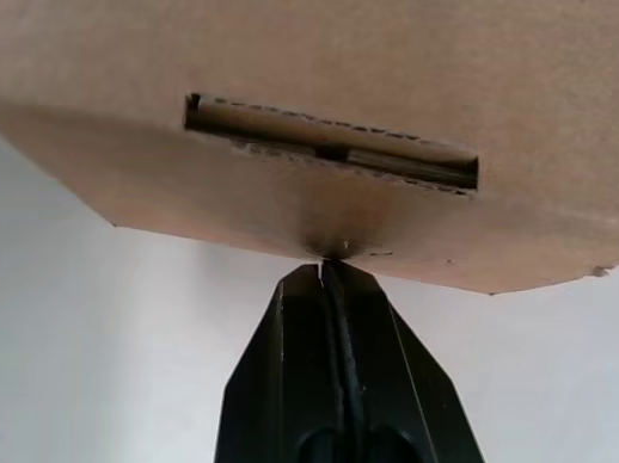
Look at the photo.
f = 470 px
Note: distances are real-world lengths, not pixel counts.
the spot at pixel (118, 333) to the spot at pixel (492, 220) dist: 10 centimetres
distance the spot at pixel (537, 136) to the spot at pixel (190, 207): 5 centimetres
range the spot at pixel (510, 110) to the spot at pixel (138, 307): 10 centimetres
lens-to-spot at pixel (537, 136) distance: 5 centimetres
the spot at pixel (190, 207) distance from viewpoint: 8 centimetres
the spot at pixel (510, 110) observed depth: 6 centimetres
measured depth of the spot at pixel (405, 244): 8 centimetres
